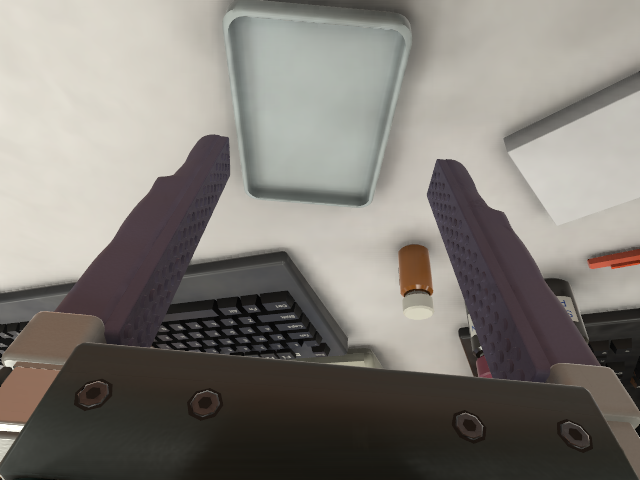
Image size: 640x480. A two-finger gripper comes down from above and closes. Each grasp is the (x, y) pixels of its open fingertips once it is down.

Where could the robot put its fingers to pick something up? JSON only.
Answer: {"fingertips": [[382, 275], [447, 270]]}

